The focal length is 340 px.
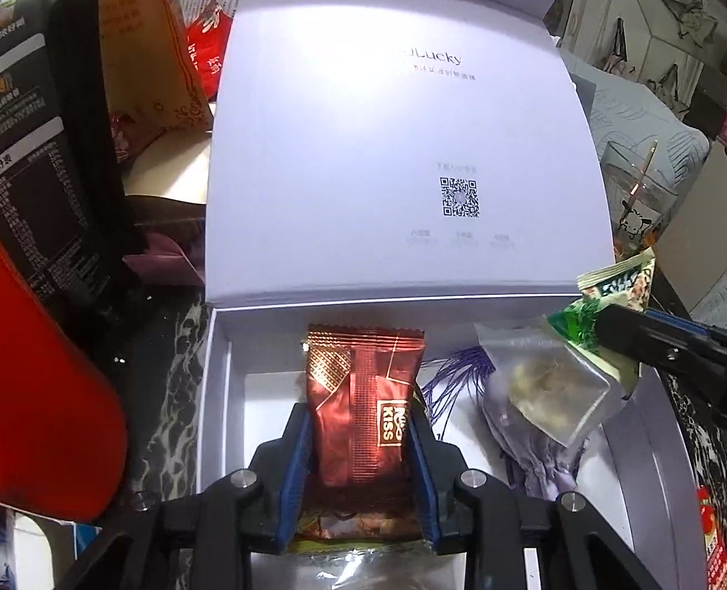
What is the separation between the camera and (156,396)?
0.513ft

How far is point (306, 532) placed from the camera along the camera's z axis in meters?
0.102

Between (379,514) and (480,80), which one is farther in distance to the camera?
(480,80)

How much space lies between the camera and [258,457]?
0.083 meters

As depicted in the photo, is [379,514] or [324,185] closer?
[379,514]

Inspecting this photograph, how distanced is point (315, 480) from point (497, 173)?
0.157 metres

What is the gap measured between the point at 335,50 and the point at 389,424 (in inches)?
6.91

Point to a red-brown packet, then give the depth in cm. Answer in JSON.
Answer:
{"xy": [362, 406], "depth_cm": 10.7}

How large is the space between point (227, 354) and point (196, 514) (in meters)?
0.084

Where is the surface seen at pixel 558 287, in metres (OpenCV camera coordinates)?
(0.100, -0.006, 0.155)

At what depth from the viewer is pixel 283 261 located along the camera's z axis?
13.3 centimetres

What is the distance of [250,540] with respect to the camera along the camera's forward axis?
0.058 metres

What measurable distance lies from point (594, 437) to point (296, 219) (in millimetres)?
207

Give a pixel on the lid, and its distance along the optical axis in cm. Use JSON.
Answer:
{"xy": [401, 133], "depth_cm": 14.5}

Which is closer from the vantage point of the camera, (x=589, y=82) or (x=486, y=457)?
(x=486, y=457)

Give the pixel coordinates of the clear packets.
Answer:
(550,389)

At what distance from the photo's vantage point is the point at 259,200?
133 millimetres

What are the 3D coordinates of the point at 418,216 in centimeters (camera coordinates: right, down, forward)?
(2.4, -3.4, 14.3)

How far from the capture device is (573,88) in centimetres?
17.1

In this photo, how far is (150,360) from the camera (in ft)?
0.557

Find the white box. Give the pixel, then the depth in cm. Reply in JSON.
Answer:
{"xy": [223, 394], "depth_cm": 12.5}
